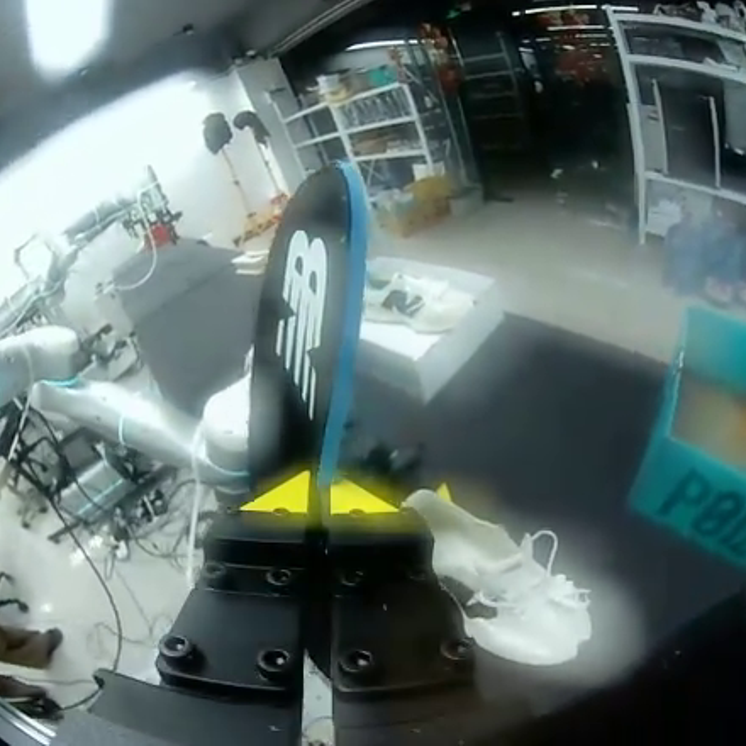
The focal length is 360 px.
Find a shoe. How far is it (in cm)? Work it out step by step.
Pixel: (428, 306)
Edges: (412, 327), (421, 279)
Size in the image = sqrt((421 - 412)**2 + (327 - 279)**2) = 49 px
True size ~ 10.9 cm
Depth = focal length * true size / size in the image = 360 * 10.9 / 49 = 80.1 cm
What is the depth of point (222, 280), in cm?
158.4
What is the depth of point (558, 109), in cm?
246.3
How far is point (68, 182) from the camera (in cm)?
306.3
